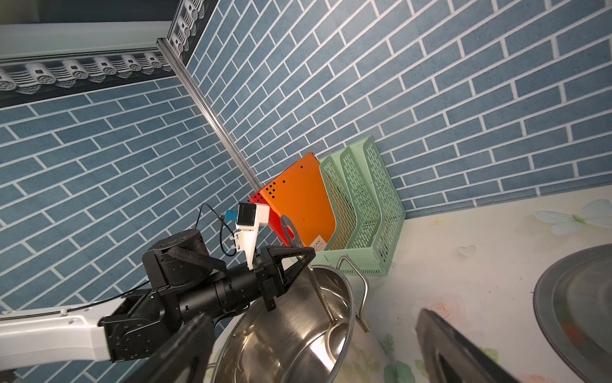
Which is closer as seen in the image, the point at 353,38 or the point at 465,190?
the point at 353,38

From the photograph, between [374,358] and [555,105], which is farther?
[555,105]

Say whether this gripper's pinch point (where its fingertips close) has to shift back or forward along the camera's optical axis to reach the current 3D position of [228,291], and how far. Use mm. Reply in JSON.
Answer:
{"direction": "forward", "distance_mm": 215}

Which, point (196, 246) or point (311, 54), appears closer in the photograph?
point (196, 246)

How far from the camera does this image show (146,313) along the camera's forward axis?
27.5cm

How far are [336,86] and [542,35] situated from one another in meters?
0.421

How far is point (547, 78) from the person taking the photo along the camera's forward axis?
0.410 m

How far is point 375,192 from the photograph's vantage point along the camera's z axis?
24.25 inches

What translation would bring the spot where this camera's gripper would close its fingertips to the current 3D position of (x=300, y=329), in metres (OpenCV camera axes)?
(-0.019, 0.209, 0.360)

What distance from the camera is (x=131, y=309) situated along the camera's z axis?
28.5 cm

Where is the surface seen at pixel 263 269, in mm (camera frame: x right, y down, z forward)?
(-66, 98, 318)

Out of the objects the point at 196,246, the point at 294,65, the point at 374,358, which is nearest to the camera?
the point at 196,246

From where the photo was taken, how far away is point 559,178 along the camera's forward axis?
46.9cm

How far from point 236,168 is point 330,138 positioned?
49.4 cm

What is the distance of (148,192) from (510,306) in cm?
98.4

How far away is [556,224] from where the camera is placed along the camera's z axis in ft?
1.400

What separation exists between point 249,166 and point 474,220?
34.34 inches

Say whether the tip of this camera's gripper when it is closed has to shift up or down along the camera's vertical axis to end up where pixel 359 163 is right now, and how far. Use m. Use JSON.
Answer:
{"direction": "up", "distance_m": 0.149}

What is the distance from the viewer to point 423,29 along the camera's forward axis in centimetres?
47.3

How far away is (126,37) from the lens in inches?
29.02

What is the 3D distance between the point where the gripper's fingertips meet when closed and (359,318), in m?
0.279

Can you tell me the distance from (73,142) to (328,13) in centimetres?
79.9

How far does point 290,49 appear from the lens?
638 millimetres

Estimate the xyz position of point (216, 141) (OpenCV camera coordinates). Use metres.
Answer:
(-0.411, -0.234, 0.958)

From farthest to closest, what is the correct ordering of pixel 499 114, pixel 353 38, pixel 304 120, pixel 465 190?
1. pixel 304 120
2. pixel 465 190
3. pixel 353 38
4. pixel 499 114

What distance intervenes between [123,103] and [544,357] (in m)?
1.172

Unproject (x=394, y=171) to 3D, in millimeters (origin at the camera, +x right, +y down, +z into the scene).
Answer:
(272, -78, 684)
